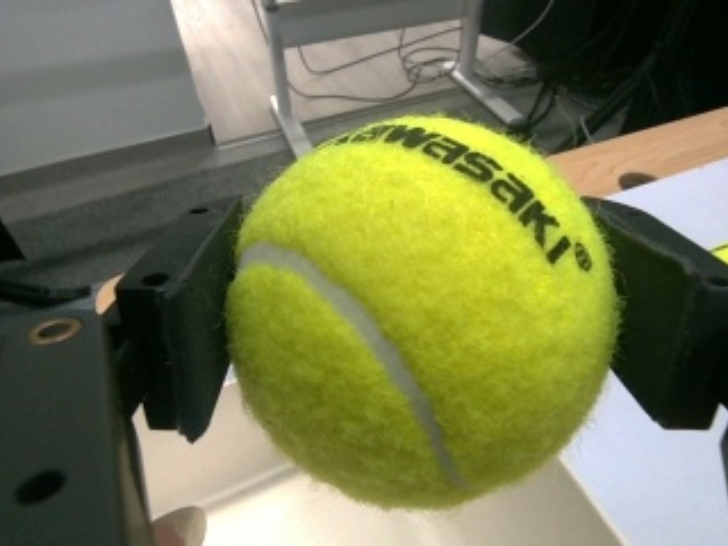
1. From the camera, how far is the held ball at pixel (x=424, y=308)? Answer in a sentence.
I'd say 0.06 m.
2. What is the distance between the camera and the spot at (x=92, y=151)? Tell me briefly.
Close to 1.56 m.
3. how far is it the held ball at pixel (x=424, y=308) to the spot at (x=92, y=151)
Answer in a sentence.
I'd say 1.78 m.
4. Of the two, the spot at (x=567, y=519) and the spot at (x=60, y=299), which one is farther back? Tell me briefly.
The spot at (x=60, y=299).
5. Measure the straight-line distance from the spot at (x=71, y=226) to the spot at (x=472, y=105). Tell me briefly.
Around 1.44 m.
